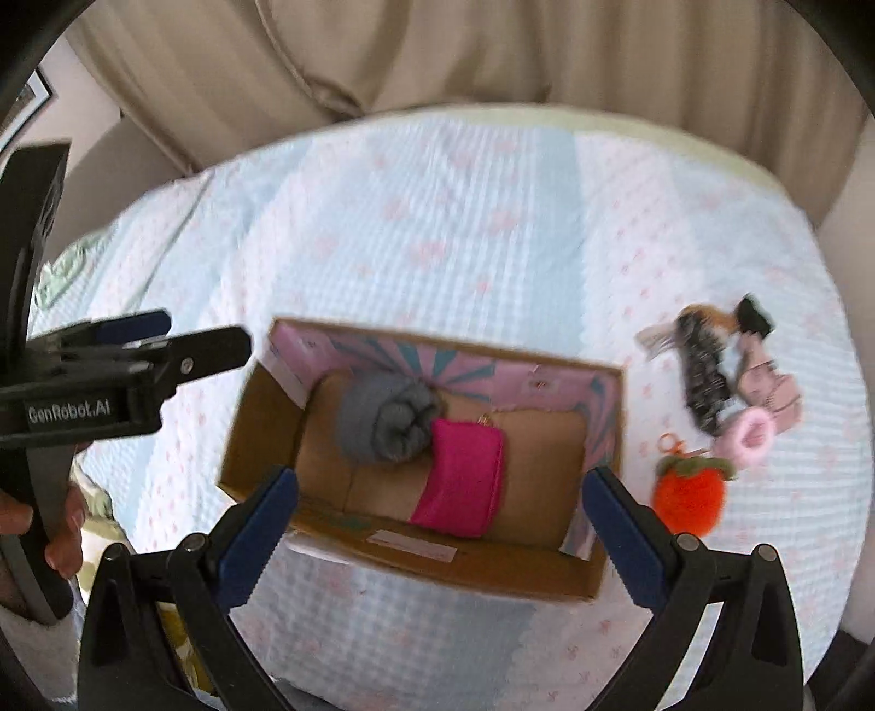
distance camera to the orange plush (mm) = 206
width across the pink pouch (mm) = 63
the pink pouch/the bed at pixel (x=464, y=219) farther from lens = bed
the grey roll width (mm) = 86
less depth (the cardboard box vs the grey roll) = cardboard box
